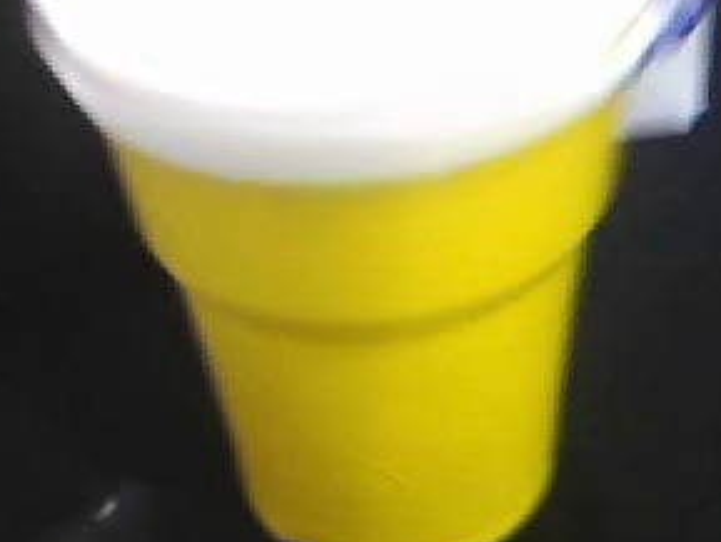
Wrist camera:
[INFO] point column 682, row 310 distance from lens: 11 inches
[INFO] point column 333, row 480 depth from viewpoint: 8 inches
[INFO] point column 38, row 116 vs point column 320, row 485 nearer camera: point column 320, row 485
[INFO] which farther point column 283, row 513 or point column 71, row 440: point column 71, row 440
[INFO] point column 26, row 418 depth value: 10 inches
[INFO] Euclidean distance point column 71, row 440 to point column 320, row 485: 3 inches
